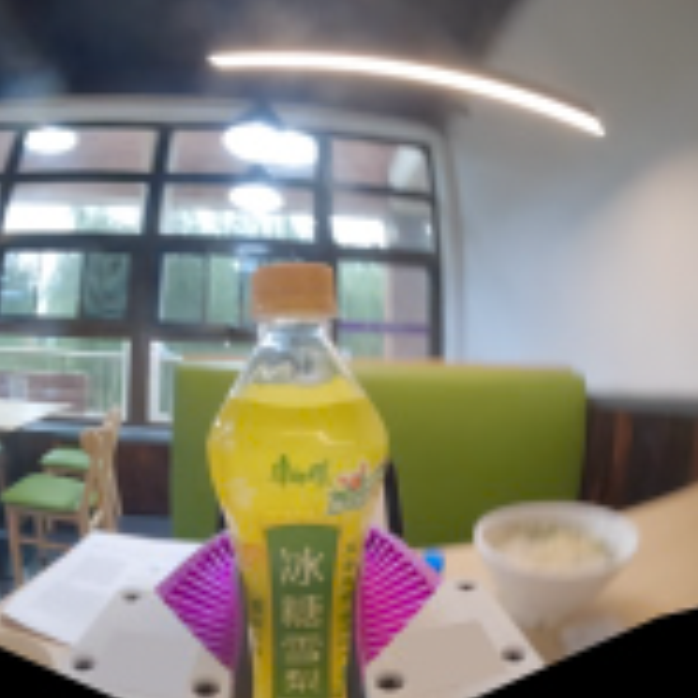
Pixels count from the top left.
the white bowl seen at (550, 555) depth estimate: 0.3 m
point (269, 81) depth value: 2.7 m
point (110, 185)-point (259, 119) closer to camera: Point (259, 119)
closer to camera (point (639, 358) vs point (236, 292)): Point (639, 358)
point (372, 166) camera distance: 3.2 m
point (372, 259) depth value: 3.2 m
